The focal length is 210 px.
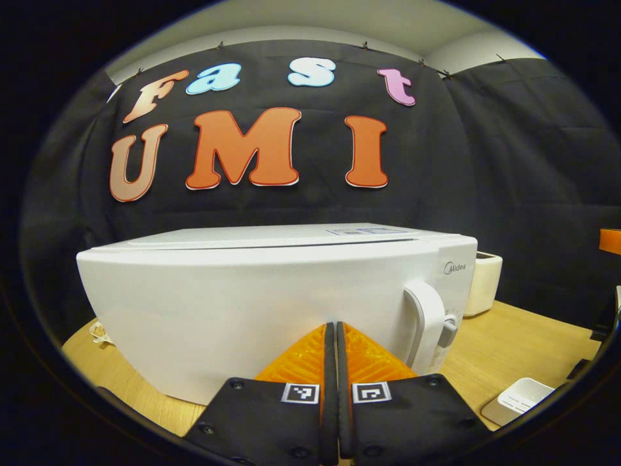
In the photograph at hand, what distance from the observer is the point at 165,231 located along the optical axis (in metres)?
0.590

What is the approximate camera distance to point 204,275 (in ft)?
0.406

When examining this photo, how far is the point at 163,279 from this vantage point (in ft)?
0.394

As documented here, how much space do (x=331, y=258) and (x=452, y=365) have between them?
339 mm

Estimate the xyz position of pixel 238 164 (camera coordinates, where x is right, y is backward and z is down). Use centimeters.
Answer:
(-23.6, -60.7, -25.1)

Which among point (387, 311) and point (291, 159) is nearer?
point (387, 311)

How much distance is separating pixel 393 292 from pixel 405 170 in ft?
2.346

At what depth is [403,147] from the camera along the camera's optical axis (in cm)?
69.4

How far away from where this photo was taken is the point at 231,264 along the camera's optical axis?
0.126 metres

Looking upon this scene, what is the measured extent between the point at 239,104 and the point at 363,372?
83.8 cm

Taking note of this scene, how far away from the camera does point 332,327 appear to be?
0.438 feet

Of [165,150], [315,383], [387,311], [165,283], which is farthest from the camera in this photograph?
[165,150]

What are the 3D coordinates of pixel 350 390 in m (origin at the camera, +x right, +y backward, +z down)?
(0.016, -0.065, 0.079)

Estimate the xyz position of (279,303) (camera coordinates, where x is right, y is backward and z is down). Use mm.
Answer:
(-21, -131, 54)

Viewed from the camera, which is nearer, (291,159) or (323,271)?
(323,271)

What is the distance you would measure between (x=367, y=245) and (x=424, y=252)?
0.048 m

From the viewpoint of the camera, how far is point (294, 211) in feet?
2.162

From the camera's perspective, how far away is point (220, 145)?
1.922 feet

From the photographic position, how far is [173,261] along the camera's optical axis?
0.122 metres

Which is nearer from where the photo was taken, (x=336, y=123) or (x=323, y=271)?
(x=323, y=271)

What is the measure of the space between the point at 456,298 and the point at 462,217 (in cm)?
76.8

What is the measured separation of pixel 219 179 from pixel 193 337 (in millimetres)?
590

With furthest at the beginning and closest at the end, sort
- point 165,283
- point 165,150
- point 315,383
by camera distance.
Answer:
point 165,150, point 165,283, point 315,383
